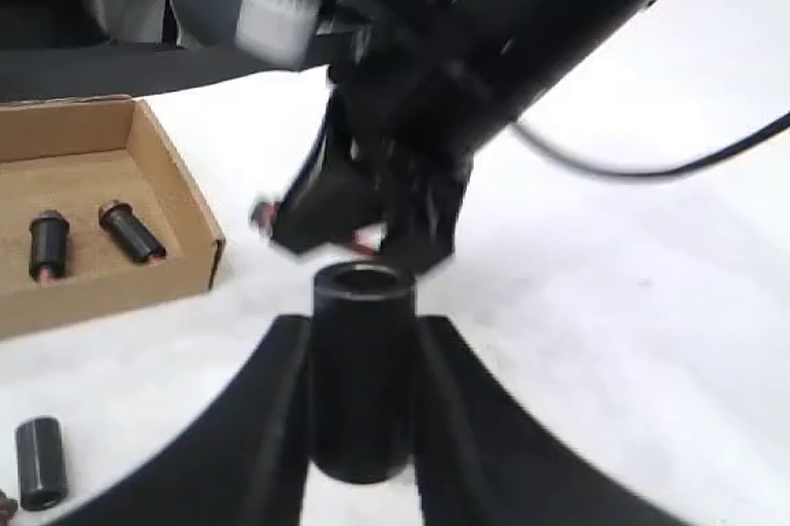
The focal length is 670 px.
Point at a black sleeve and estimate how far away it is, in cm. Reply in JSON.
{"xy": [363, 370], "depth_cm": 10.2}
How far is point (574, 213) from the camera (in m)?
0.541
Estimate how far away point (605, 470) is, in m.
0.352
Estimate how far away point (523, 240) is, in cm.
49.6
